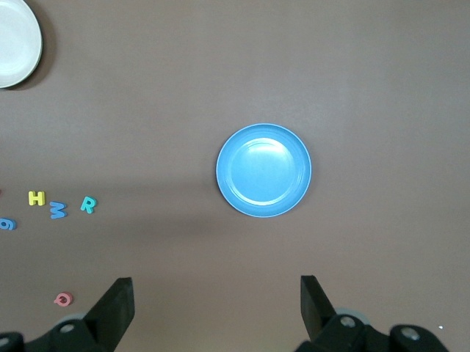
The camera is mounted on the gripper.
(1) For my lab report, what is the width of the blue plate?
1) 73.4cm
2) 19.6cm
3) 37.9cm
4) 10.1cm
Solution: 2)
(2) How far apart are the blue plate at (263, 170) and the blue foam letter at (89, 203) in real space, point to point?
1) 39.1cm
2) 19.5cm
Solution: 1)
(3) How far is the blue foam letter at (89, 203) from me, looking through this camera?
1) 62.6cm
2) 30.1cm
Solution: 1)
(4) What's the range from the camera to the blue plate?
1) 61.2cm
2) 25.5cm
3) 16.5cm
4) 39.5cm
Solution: 1)
